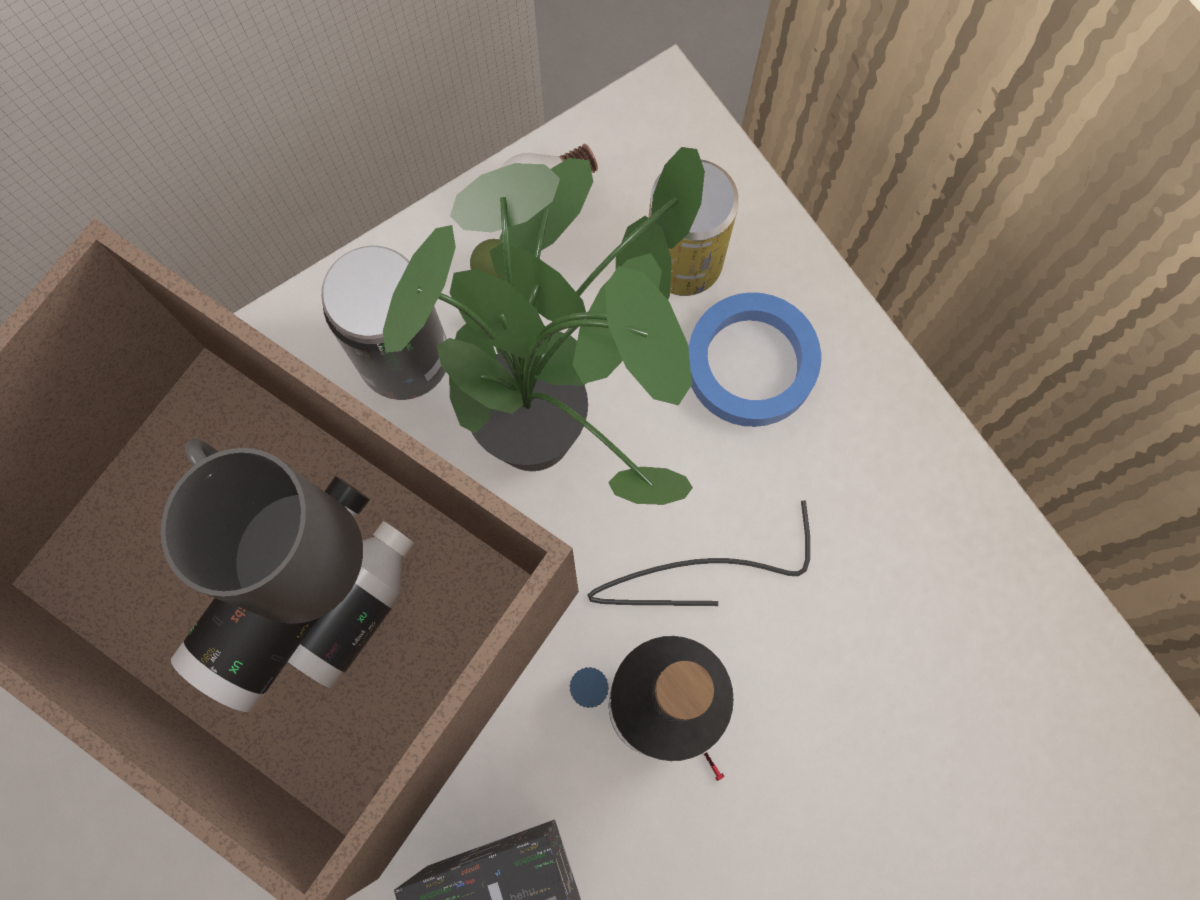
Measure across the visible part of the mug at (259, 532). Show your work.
Actual size ≈ 13.0 cm
Opposite edges: (169, 497), (359, 571)
Size in pixels = sqrt((359 - 169)^2 + (571 - 497)^2) = 204 px
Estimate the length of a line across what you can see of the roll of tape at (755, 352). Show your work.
Actual size ≈ 11.2 cm
Opposite edges: (755, 292), (755, 426)
Size in pixels = 426 - 292 = 134 px
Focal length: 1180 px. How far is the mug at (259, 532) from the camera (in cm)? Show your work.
Distance from the camera = focal length * actual size / size in pixels = 1180 * 13.0 / 204 = 75.2 cm
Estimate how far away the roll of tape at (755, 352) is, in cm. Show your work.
Distance from the camera = focal length * actual size / size in pixels = 1180 * 11.2 / 134 = 98.6 cm
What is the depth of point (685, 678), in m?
0.62
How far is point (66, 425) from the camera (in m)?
0.86
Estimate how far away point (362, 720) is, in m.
0.91
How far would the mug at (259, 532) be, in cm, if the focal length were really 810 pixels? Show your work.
Distance from the camera = focal length * actual size / size in pixels = 810 * 13.0 / 204 = 51.6 cm
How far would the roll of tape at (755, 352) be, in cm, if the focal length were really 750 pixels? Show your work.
Distance from the camera = focal length * actual size / size in pixels = 750 * 11.2 / 134 = 62.7 cm
